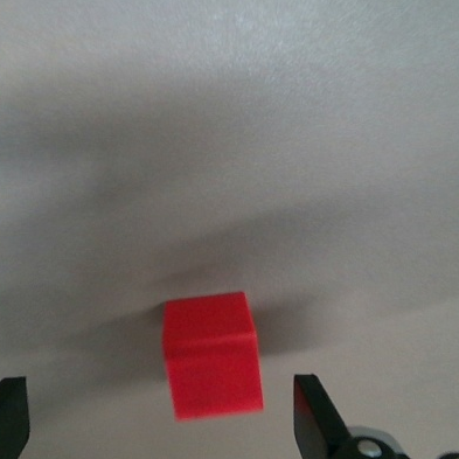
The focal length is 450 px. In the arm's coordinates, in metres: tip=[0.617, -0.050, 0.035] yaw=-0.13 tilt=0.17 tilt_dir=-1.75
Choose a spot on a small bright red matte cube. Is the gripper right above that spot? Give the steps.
Small bright red matte cube: pixel (213, 353)
Where the gripper would land: (161, 376)
Error right in the image ≈ 0.019 m
Error up in the image ≈ 0.010 m
Image right, in the arm's axes = (cos(yaw), sin(yaw)) = (cos(-0.13), sin(-0.13)) = (0.992, -0.130)
Image up, in the arm's axes = (-sin(yaw), cos(yaw)) = (0.130, 0.992)
Move = error right · image right + error up · image up = 0.019 · (0.992, -0.130) + 0.010 · (0.130, 0.992) = (0.020, 0.007) m
Goal = tip + move = (0.617, -0.050) + (0.020, 0.007) = (0.637, -0.043) m
Distance to move = √(0.020² + 0.007²) = 0.021 m
Lined up (within 0.02 m)? 0.021 ≥ 0.02, so no
